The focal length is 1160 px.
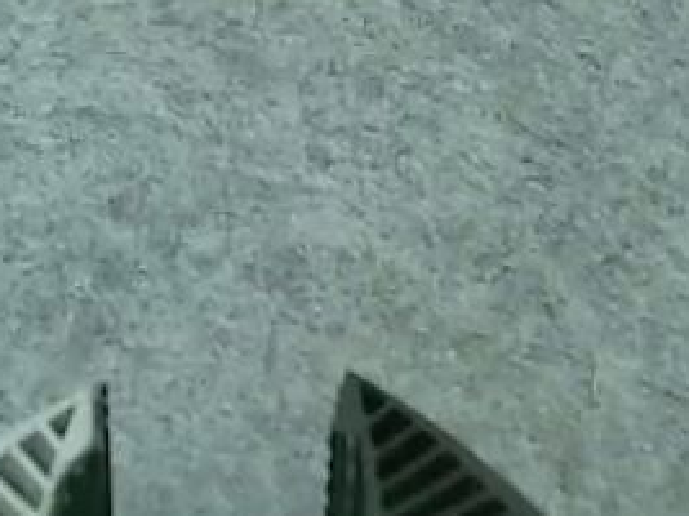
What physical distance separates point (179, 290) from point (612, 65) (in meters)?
0.15

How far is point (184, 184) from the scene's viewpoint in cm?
24.6

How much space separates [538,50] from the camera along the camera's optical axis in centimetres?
31.3

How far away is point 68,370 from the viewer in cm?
21.1

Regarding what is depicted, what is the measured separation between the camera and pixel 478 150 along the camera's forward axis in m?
0.28

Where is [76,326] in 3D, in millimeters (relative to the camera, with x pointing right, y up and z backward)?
(-51, -13, -217)

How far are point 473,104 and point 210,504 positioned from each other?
13.1cm

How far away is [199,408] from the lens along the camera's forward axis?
0.22 metres

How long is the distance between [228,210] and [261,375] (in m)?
0.04

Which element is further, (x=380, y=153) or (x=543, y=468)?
(x=380, y=153)

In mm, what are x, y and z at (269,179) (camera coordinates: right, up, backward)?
(-16, 17, -255)

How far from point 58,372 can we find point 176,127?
69mm

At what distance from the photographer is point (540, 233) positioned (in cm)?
27.3

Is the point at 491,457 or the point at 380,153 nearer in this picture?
the point at 491,457

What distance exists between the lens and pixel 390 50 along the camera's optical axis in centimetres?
29.4

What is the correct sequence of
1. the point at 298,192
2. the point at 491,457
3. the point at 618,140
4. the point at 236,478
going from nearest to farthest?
1. the point at 236,478
2. the point at 491,457
3. the point at 298,192
4. the point at 618,140

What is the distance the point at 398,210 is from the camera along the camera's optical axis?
263 mm

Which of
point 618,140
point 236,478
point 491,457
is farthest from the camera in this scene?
point 618,140

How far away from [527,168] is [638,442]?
71mm

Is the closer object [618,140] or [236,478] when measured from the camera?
[236,478]

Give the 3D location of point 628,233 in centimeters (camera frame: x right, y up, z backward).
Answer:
(6.6, 0.6, -28.3)

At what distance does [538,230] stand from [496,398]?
0.161 ft

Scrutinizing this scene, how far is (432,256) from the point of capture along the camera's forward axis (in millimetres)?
258
